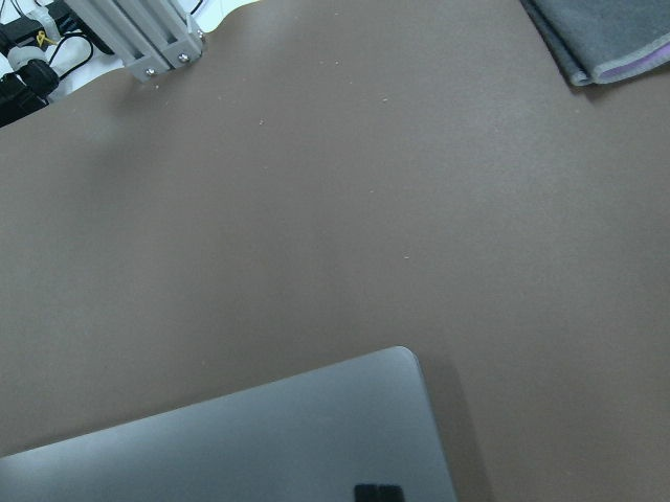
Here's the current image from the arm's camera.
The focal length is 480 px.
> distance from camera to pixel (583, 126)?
0.305 meters.
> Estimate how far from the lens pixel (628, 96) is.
0.302 meters.
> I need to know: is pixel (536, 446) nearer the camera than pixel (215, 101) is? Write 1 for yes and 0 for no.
1
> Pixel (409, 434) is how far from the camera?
0.263 meters.
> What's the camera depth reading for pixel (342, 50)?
0.387 meters.
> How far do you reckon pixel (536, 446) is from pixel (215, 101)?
0.346 meters.
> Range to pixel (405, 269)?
0.306 meters.
